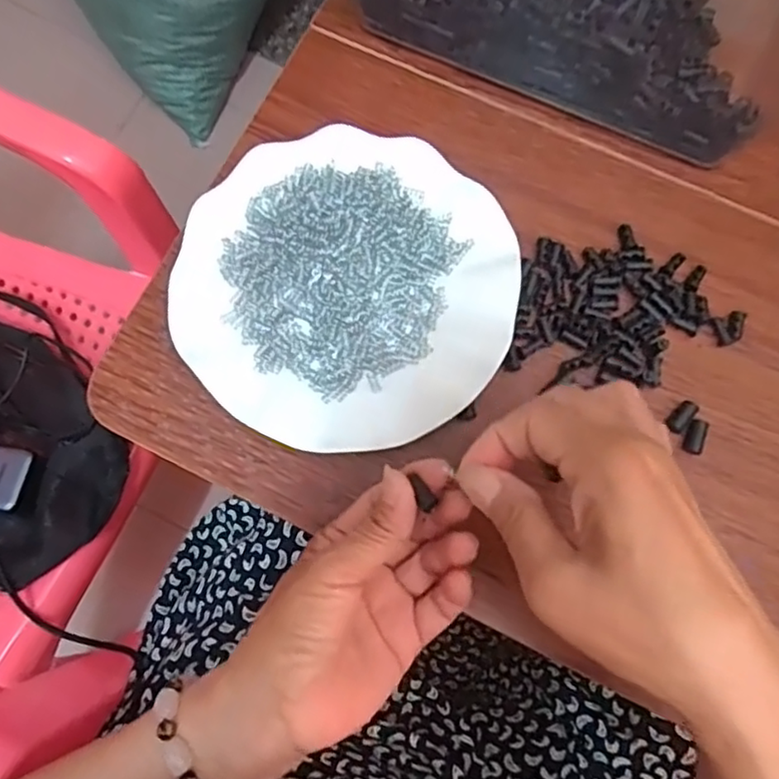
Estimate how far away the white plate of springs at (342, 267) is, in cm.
36.7
